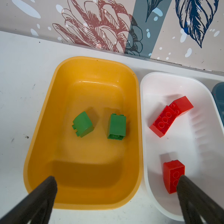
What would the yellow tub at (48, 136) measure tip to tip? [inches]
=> 10 inches
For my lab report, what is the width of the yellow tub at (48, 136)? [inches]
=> 6 inches
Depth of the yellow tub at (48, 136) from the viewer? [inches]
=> 9 inches
